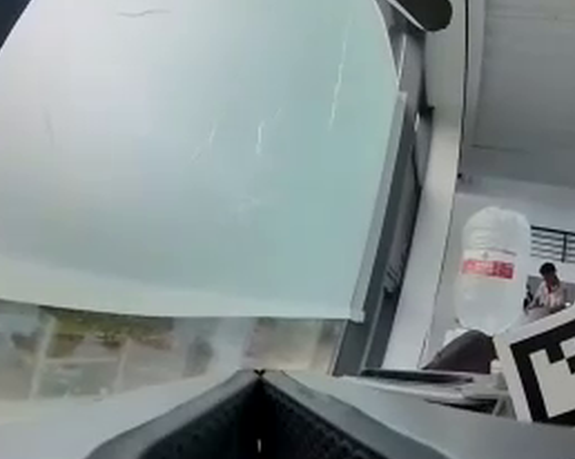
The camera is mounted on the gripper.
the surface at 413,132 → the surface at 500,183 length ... 3.092 meters
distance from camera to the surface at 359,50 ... 1.113 meters
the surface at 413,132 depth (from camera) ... 1.799 meters
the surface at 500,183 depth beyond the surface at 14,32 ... 3.829 meters
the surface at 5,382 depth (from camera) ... 0.355 meters
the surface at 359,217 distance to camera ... 1.455 meters
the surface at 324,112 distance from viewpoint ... 0.924 meters
